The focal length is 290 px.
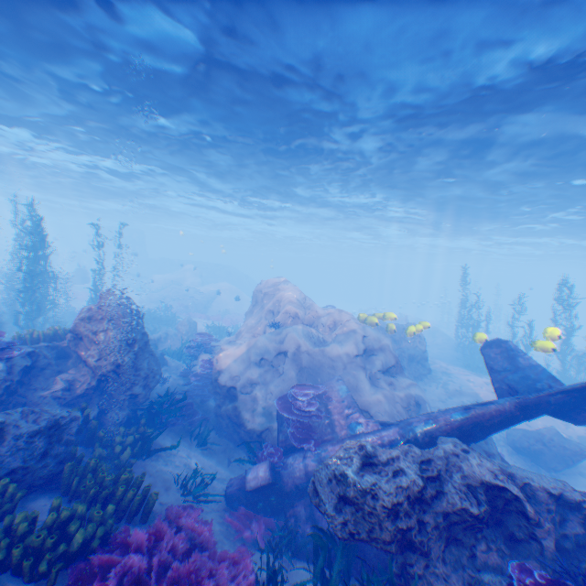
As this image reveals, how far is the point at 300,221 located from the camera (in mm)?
36531

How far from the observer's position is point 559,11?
22.9ft

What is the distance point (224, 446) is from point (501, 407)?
30.1 ft

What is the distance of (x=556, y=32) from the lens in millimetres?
7543

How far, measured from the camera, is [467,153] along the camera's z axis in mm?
14523

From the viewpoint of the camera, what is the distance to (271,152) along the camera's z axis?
1678 centimetres

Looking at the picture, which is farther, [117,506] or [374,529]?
[117,506]

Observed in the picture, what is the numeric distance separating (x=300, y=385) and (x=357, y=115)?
11019mm

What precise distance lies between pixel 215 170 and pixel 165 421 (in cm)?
1708

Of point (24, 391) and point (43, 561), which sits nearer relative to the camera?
point (43, 561)

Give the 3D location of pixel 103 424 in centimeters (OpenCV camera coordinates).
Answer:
(-578, 401, 895)

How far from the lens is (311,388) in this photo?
912 cm

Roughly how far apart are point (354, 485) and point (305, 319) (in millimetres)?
10066

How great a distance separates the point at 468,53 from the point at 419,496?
11411 mm

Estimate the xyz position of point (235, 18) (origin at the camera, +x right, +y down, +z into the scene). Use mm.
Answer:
(-1582, -7583, 8102)

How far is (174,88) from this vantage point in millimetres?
11594

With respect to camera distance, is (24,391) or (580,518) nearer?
(580,518)

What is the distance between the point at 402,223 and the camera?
3219 centimetres

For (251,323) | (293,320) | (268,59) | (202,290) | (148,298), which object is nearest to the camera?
(268,59)

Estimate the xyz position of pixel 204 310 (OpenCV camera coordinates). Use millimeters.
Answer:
(-10508, 2123, 34844)

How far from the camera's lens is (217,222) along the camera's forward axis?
144 ft

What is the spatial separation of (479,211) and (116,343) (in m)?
27.5

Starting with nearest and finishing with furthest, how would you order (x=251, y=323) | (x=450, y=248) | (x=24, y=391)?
(x=24, y=391)
(x=251, y=323)
(x=450, y=248)
